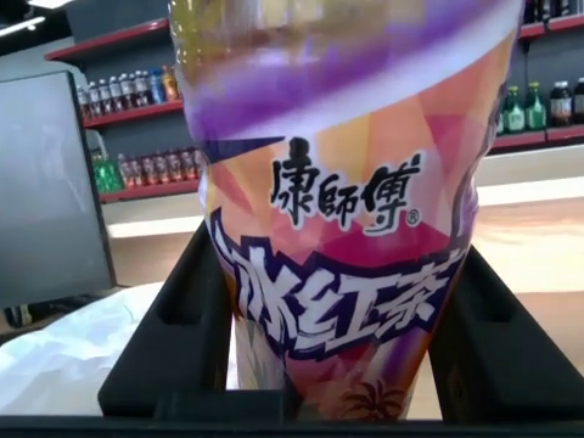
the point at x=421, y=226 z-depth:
7 cm
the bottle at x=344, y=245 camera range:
7 cm
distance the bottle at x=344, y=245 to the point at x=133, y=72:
213 cm
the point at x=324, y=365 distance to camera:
8 cm
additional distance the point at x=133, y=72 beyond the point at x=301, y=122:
186 cm
